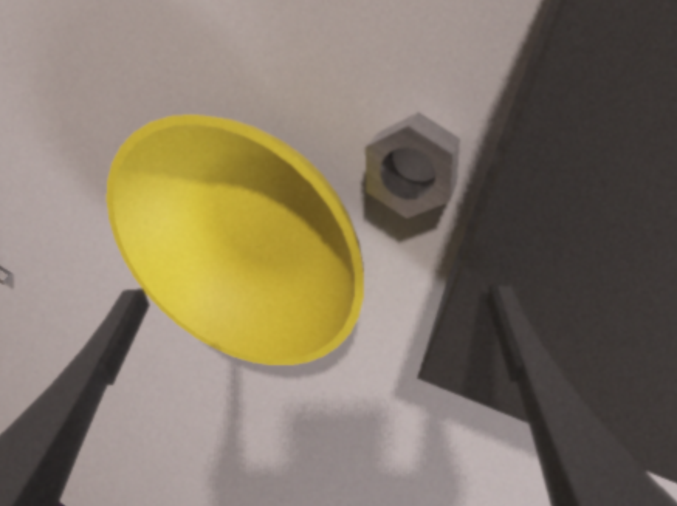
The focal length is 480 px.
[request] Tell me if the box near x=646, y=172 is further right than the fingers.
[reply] yes
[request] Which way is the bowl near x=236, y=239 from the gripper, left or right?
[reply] Left for the bowl near x=236, y=239.
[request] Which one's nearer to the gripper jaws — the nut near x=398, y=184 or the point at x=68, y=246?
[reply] Closer one's the nut near x=398, y=184.
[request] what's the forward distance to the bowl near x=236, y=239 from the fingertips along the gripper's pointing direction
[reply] 7.1 cm.
